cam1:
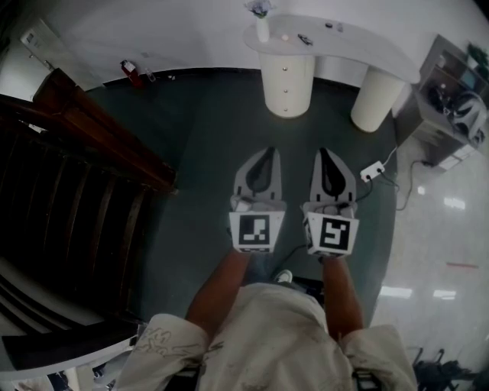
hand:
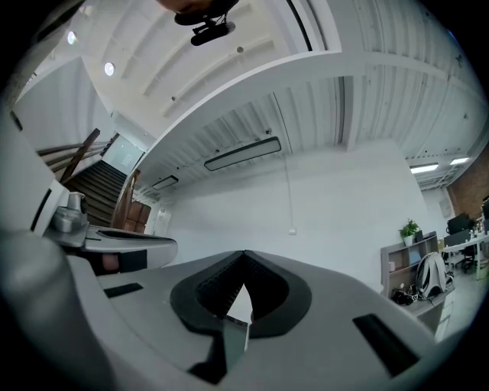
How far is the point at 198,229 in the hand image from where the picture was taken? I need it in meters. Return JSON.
{"value_m": 2.13}

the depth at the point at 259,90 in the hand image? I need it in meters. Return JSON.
{"value_m": 0.89}

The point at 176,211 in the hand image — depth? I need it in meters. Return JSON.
{"value_m": 2.80}

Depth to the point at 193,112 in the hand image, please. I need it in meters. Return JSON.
{"value_m": 1.13}

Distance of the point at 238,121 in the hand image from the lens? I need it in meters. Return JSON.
{"value_m": 1.45}

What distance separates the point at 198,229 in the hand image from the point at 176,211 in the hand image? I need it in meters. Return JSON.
{"value_m": 1.17}

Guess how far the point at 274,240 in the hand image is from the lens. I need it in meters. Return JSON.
{"value_m": 1.41}

